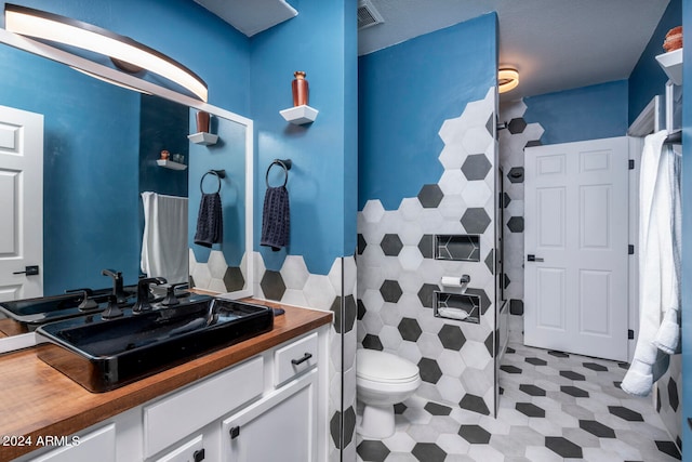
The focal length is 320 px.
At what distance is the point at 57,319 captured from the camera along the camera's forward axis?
1104 millimetres

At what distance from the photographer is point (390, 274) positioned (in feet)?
7.78

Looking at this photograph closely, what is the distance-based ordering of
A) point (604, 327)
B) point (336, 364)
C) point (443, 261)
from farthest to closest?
point (604, 327) > point (443, 261) > point (336, 364)

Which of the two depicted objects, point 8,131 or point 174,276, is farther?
point 174,276

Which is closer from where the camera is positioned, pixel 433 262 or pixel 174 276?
pixel 174 276

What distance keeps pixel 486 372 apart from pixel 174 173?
6.89 ft

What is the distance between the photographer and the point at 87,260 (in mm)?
1208

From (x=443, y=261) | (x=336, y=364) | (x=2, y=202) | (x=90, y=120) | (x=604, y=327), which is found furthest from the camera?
(x=604, y=327)

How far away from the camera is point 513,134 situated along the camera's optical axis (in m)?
3.41

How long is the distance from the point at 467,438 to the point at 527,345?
6.12 feet

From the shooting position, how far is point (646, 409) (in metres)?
2.12

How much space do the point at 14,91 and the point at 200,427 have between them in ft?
3.94

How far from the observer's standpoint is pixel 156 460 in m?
0.82

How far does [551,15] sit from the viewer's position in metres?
2.10

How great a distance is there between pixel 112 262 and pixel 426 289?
177 centimetres

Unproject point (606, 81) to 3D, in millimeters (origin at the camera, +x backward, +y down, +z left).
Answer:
(-3033, -1397, -2434)

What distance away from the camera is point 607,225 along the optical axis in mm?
2953

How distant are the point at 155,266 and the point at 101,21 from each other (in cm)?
99

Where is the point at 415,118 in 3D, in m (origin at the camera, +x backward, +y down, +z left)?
(-2.28, -0.79, -0.49)

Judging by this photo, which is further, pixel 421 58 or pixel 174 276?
pixel 421 58

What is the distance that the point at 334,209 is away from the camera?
1.55 meters

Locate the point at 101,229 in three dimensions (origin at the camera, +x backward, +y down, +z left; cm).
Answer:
(-124, 0, 94)

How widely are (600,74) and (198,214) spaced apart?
352 centimetres
